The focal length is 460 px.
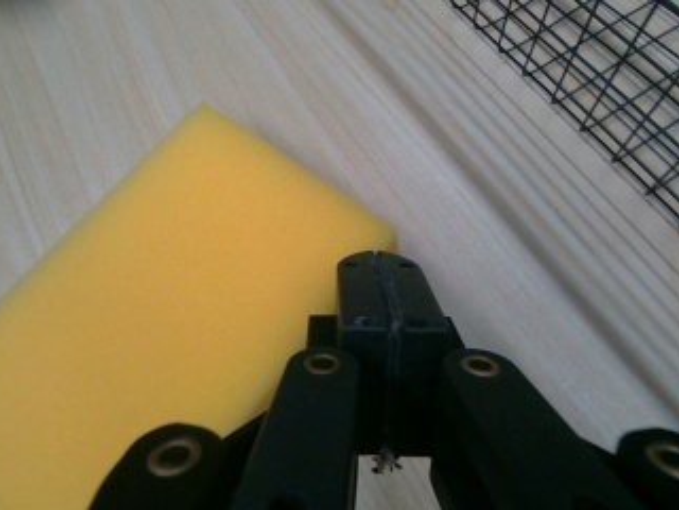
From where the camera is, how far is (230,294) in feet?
0.373

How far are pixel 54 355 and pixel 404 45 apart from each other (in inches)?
5.75

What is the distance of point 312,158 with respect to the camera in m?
0.154

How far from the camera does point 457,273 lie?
134mm

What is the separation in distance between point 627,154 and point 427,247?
0.196 feet

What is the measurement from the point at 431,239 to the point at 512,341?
0.036 m

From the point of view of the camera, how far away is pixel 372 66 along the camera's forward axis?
0.537 ft

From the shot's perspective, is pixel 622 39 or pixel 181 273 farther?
pixel 622 39

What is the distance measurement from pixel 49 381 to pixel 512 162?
139 mm

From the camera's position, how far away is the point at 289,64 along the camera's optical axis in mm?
169

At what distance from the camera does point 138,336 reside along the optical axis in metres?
0.109

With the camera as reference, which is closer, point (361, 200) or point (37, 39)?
point (361, 200)

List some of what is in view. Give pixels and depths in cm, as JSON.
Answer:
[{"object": "basket", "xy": [667, 96], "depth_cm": 14.3}, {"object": "sponge", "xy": [143, 343], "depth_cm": 10.8}]

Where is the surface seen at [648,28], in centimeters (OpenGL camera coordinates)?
(10.1, 7.4, -15.3)

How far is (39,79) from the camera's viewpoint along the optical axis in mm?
185

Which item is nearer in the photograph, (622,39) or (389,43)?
(622,39)

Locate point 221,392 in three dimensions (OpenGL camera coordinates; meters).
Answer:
(-0.026, -0.030, -0.101)

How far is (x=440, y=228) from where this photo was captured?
13.9 cm
